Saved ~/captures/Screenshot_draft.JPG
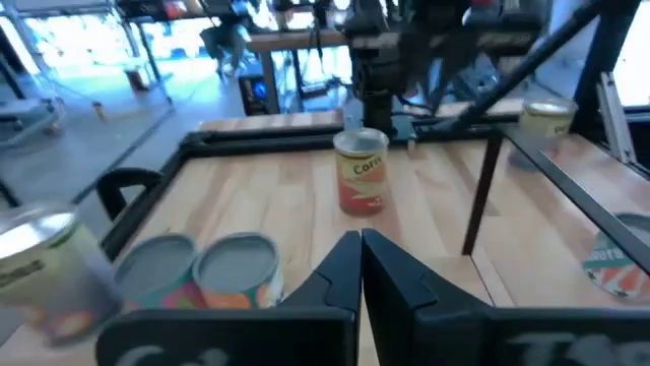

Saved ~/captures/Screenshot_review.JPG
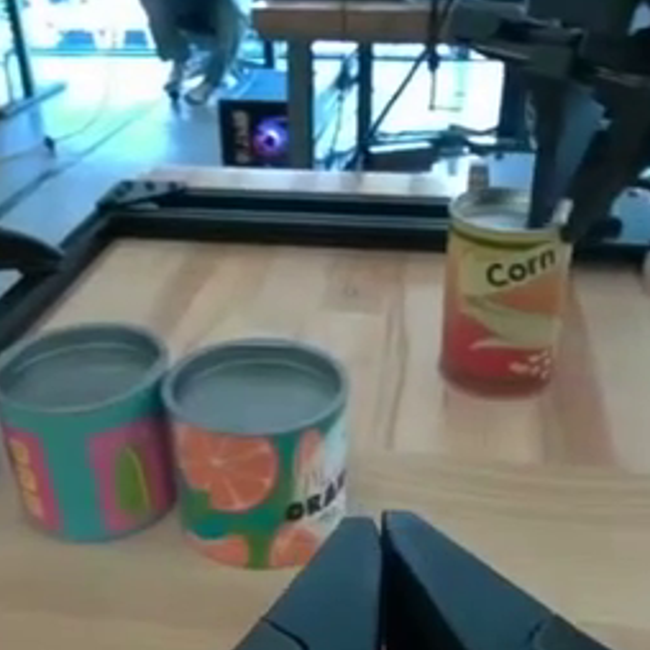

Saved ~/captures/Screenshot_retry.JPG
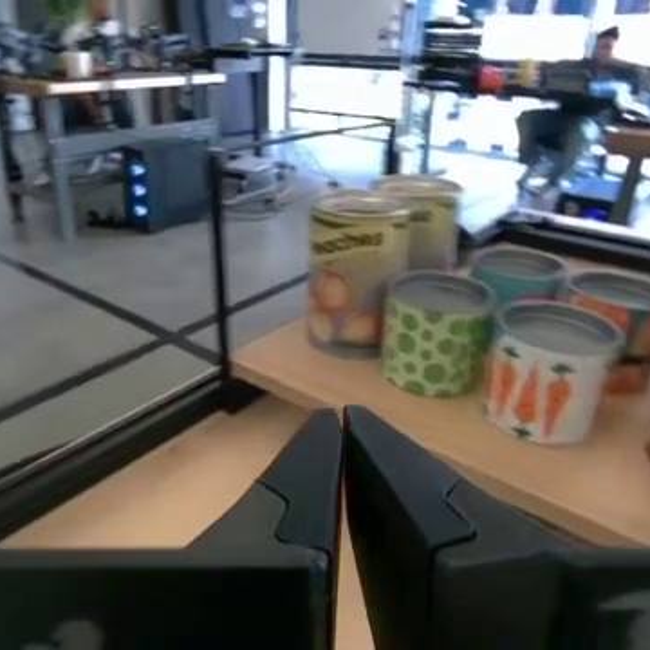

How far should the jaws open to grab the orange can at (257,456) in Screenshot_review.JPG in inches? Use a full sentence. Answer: In reality, the orange can at (257,456) in Screenshot_review.JPG is 2.3 inches wide.
